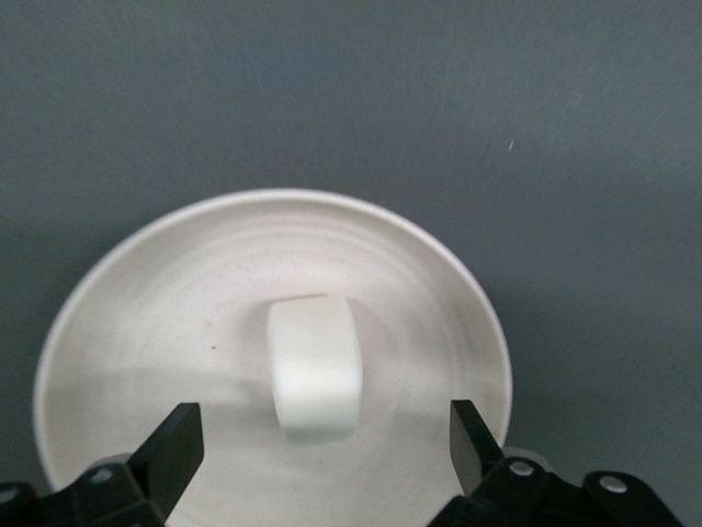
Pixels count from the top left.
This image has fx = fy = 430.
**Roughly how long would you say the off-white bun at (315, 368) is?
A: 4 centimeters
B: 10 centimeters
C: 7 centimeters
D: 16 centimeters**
C

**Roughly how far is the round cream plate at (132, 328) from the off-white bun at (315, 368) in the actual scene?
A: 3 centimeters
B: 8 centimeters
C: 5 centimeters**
B

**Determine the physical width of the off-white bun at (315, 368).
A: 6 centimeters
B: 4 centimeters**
B

